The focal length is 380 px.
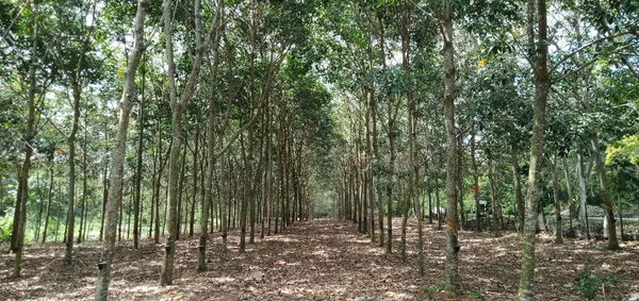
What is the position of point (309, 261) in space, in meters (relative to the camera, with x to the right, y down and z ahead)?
(-0.37, 4.08, 13.90)

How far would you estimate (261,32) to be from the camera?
15250mm

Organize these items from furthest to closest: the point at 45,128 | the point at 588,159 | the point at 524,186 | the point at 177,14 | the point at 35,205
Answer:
the point at 35,205 → the point at 524,186 → the point at 588,159 → the point at 45,128 → the point at 177,14

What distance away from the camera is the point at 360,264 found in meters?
13.0

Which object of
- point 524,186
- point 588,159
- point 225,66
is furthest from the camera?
point 524,186

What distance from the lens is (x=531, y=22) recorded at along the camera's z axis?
7.11m

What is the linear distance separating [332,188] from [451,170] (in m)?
59.4

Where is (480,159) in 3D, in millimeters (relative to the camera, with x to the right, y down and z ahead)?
(11398, 602, 26625)

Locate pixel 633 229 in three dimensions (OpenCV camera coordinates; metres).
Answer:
(23.70, 5.96, 28.48)

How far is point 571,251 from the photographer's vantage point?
52.5ft

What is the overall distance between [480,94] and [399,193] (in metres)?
4.85

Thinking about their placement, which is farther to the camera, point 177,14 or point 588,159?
point 588,159

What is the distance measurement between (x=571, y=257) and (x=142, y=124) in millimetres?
18352

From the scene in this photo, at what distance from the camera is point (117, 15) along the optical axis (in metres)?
12.6

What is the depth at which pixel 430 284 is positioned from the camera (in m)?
9.65

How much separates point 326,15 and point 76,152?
21.0 m

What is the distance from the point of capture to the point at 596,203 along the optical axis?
3703 cm

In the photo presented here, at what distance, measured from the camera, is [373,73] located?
33.0 feet

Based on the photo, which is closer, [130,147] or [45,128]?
[45,128]

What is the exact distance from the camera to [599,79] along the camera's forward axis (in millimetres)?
20922

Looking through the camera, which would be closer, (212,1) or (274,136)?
(212,1)

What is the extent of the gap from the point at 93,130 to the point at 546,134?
24178 mm

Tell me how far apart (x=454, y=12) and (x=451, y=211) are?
15.8ft
